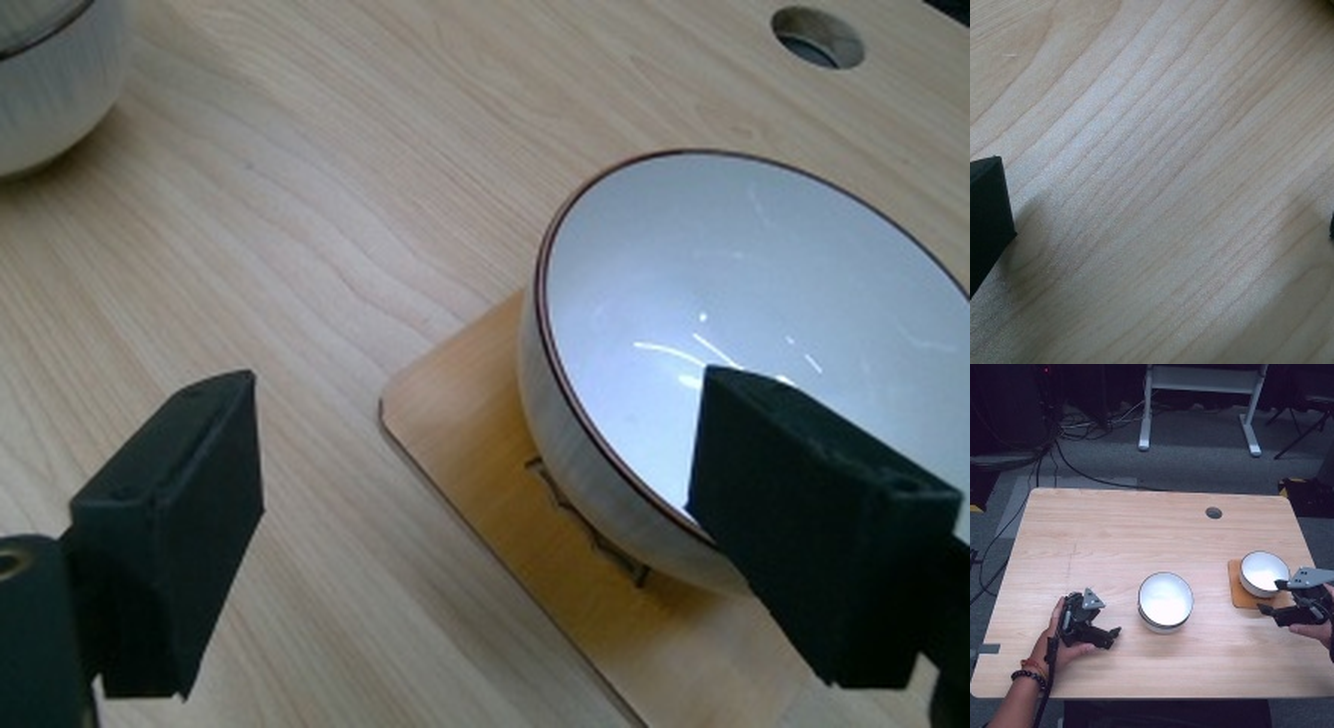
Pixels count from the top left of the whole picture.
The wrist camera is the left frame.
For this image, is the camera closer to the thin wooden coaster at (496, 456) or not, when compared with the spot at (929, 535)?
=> no
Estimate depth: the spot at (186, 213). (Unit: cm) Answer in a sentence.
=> The spot at (186, 213) appears at a camera distance of 22.2 centimetres.
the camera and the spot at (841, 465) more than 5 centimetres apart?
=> yes
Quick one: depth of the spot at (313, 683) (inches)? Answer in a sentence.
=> The distance from the camera to the spot at (313, 683) is 6.4 inches.
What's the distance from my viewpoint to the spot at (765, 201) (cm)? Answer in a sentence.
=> Looking through the camera, the spot at (765, 201) is about 18.5 centimetres away.
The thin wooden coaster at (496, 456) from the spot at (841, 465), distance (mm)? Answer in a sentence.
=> The spot at (841, 465) lies at a distance from the thin wooden coaster at (496, 456) of about 131 millimetres.
